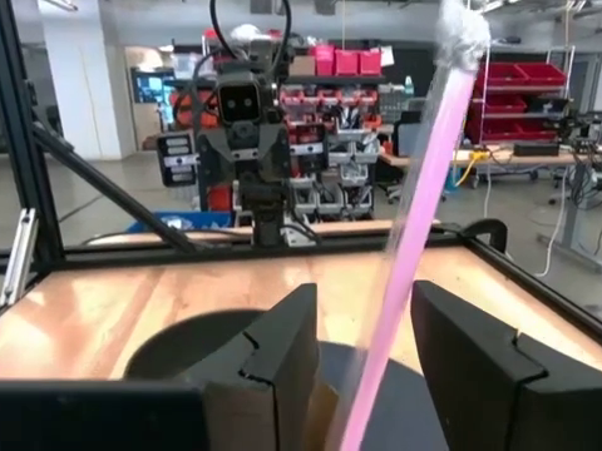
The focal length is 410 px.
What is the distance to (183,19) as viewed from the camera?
452.2cm

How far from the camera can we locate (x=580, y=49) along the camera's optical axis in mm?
4590

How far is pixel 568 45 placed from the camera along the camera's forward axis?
455.2 centimetres

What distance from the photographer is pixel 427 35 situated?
4743mm

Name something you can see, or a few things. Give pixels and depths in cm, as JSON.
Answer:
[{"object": "pale pink straw", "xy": [415, 238], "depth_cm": 9.4}]

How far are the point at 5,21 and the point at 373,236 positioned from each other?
2.138 feet

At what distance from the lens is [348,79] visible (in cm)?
219.1

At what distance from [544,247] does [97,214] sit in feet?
12.360

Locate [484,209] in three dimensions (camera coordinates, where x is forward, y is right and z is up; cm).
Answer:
(396.5, 184.5, 15.7)

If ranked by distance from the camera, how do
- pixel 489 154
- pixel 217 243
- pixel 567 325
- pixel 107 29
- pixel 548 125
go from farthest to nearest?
1. pixel 107 29
2. pixel 548 125
3. pixel 489 154
4. pixel 217 243
5. pixel 567 325

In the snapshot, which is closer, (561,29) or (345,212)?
(345,212)

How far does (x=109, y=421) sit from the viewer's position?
36 millimetres

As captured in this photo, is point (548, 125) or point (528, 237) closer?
point (528, 237)

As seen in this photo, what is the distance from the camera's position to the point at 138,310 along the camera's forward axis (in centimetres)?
55.6

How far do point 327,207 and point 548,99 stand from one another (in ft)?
9.797

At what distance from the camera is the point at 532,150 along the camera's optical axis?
240.9 cm

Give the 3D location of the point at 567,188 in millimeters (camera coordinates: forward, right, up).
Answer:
(2944, 2019, 281)

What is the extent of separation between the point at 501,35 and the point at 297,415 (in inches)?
223.93
